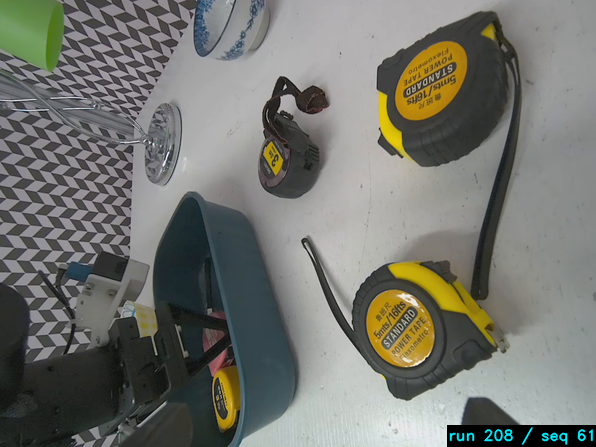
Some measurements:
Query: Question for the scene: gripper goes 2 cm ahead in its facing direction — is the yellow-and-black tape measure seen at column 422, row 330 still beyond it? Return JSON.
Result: {"answer": true}
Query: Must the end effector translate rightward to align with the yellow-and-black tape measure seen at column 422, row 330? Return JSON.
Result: {"answer": true}
